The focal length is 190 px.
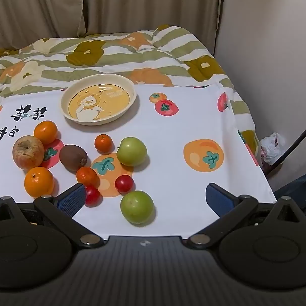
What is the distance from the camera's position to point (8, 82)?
0.841 m

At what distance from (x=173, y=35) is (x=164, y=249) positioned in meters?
1.252

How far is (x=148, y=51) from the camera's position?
908mm

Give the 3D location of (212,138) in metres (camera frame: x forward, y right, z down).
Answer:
(0.413, 0.137, -0.033)

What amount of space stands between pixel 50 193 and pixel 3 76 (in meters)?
1.118

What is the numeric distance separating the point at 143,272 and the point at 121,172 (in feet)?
1.040

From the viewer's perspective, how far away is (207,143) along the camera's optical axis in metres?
0.403

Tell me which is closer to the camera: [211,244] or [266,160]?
[211,244]

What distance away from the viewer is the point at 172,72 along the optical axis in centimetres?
84.1

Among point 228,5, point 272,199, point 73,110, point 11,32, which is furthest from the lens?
point 11,32

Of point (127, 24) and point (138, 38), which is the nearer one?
point (138, 38)

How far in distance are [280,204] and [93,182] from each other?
0.300 meters

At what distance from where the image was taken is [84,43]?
100.2 centimetres

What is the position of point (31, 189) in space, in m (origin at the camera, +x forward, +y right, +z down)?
(0.279, -0.215, 0.069)

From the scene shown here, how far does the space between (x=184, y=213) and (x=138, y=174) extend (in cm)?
11.5

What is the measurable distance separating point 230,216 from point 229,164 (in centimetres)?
31.1

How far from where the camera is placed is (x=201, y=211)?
1.029 ft

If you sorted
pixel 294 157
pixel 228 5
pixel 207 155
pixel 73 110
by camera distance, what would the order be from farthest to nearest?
pixel 228 5 → pixel 294 157 → pixel 73 110 → pixel 207 155

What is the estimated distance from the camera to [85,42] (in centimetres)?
100.0

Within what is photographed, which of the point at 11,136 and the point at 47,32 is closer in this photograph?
the point at 11,136

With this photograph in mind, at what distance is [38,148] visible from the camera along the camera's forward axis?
32.1 centimetres

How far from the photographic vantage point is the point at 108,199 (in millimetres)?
321

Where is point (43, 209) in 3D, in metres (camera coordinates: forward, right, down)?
(0.071, -0.048, 0.026)
